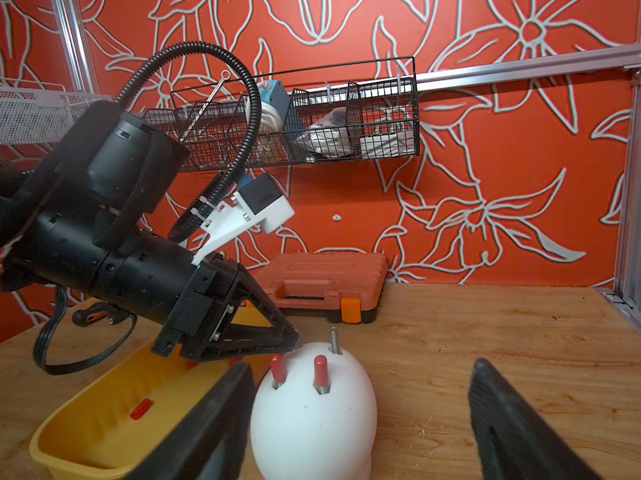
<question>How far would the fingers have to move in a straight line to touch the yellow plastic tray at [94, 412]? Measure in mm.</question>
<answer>About 440 millimetres.</answer>
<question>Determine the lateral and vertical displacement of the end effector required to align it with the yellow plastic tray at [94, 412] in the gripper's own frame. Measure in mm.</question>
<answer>Left: 313 millimetres, down: 271 millimetres.</answer>
